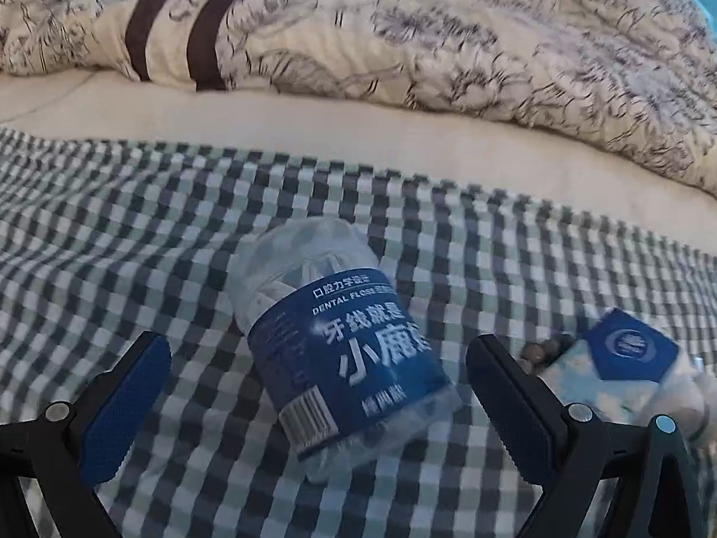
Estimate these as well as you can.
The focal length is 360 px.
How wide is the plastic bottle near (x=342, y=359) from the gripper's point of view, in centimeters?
It measures about 5 cm.

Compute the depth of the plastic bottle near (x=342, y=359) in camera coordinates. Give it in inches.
Roughly 4 in.

